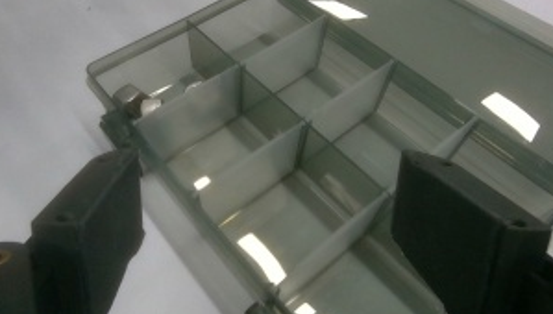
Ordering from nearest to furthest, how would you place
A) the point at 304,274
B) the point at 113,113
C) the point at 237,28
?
1. the point at 304,274
2. the point at 113,113
3. the point at 237,28

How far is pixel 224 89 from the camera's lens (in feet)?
0.687

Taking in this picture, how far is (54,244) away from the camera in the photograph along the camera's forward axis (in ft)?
0.204

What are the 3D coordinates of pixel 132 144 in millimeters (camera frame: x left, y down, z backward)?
(70, -6, -187)

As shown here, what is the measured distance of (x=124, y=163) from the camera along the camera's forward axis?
0.085 metres

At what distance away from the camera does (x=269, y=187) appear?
8.33 inches

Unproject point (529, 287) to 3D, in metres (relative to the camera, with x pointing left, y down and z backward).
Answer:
(-0.042, 0.022, -0.073)

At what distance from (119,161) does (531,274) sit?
0.080 meters

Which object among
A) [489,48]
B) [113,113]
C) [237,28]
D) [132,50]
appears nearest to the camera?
[113,113]

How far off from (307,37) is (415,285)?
0.458ft

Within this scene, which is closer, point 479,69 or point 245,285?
point 245,285

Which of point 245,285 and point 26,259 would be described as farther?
point 245,285

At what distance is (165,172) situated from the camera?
169mm

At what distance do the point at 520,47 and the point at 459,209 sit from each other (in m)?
0.257

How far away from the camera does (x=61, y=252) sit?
6.2 centimetres

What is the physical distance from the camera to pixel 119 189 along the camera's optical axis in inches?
3.14

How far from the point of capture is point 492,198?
79 millimetres

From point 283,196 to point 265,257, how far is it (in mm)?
34

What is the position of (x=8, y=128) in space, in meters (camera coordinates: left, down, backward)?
(0.159, -0.017, -0.220)

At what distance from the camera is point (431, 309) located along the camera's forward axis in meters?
0.187

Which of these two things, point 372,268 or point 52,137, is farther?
point 52,137

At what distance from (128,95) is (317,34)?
0.370 feet

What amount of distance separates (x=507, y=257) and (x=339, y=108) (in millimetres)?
140
